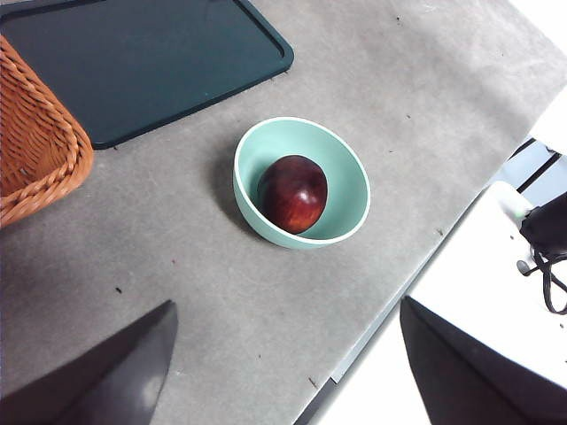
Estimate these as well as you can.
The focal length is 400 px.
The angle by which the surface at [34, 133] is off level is 66 deg.
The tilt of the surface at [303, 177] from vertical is 87 deg.
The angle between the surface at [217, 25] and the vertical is 90 deg.
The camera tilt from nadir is 35 deg.
